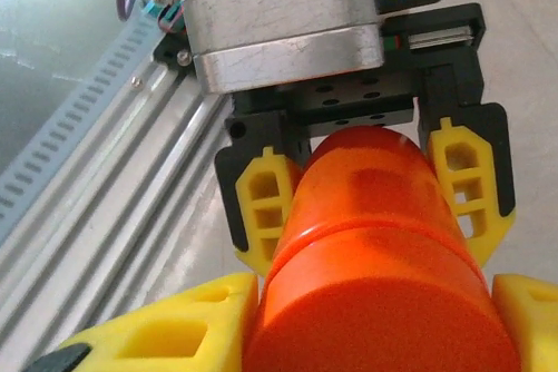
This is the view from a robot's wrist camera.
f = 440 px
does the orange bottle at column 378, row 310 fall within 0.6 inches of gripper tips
No

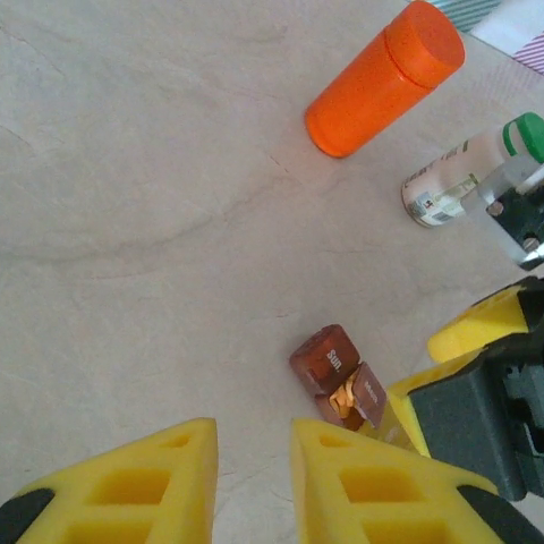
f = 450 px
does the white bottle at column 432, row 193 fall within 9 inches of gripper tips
No

